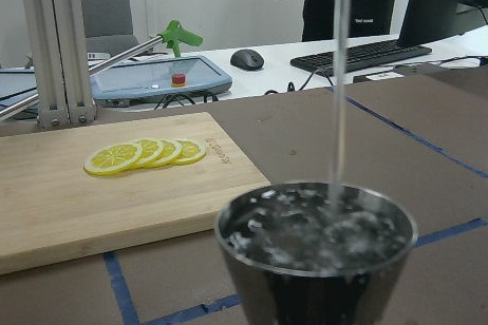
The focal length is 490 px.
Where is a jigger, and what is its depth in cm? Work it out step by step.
Pixel: (312, 319)
Edge pixels: (233, 282), (395, 282)
Size in pixels = 395 - 233 = 162 px
True size ~ 4.4 cm
Depth = focal length * true size / size in pixels = 490 * 4.4 / 162 = 13.3 cm
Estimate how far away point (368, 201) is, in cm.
15.2
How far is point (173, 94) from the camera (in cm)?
101.4
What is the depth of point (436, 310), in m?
0.35
